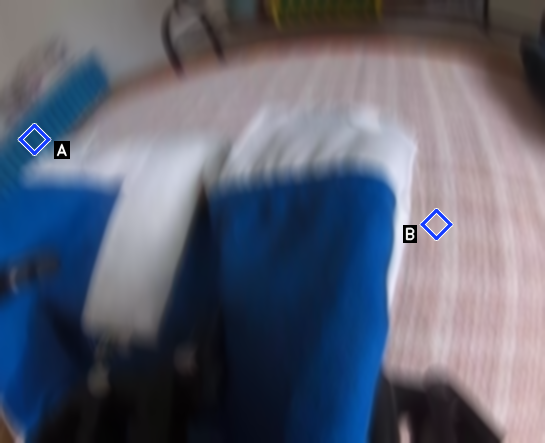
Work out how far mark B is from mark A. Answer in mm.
1953
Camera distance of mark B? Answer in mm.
172
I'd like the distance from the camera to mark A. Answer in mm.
1248
